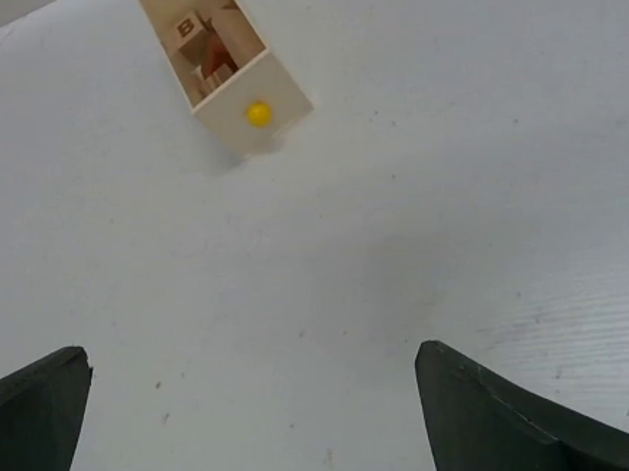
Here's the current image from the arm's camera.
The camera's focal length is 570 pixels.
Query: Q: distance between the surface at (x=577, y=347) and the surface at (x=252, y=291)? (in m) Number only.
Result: 0.222
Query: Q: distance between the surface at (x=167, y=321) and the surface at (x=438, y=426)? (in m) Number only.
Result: 0.358
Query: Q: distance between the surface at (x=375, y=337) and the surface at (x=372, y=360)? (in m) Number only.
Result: 0.015
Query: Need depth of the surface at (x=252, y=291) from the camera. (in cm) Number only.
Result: 43.0
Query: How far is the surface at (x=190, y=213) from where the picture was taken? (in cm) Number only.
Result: 48.5
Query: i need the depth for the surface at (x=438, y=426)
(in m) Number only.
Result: 0.130
